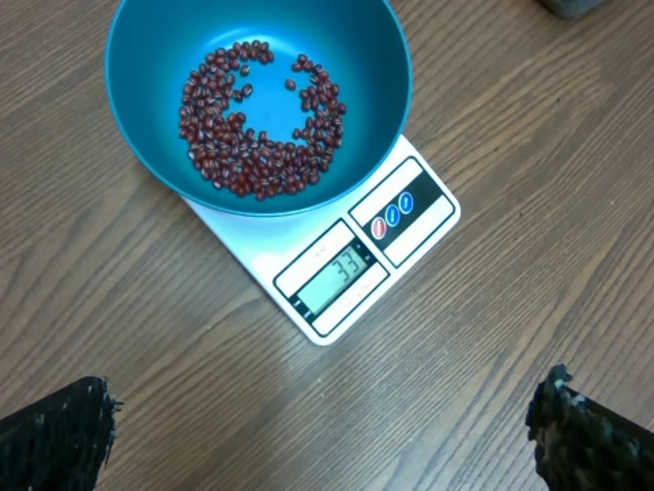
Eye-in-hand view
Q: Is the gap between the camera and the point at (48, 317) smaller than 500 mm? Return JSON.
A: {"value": true}
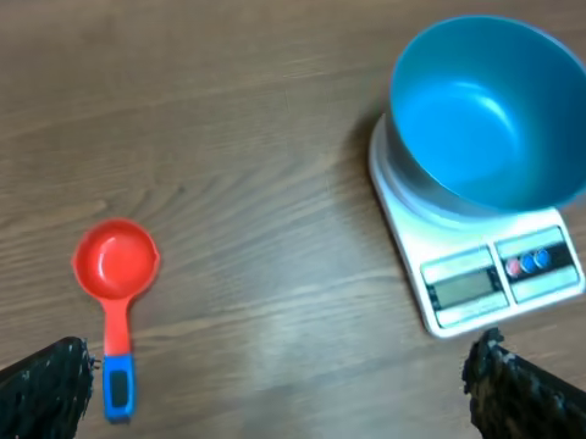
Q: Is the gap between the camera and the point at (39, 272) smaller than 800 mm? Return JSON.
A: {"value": true}
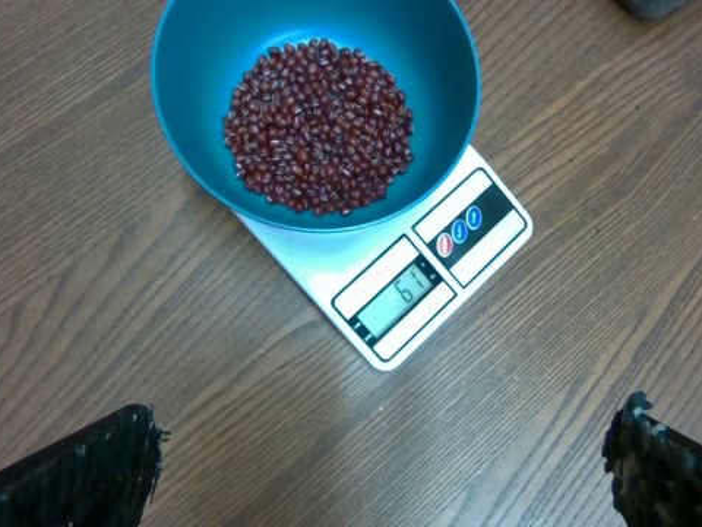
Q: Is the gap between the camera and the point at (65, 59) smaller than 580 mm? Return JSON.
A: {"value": true}
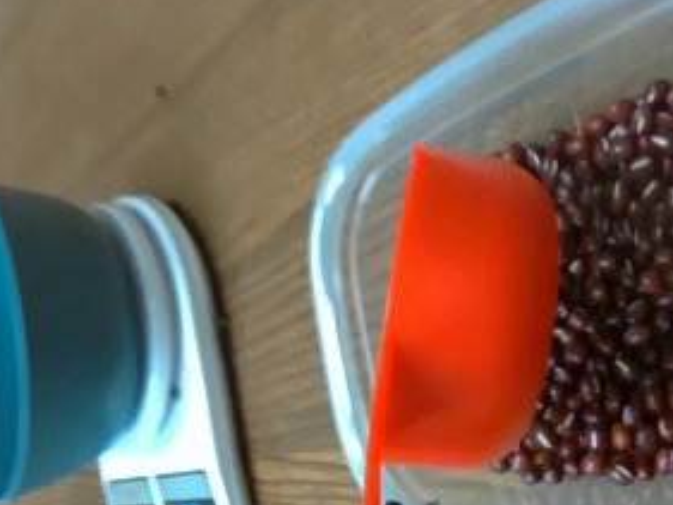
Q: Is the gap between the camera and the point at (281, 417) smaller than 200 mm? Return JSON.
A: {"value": false}
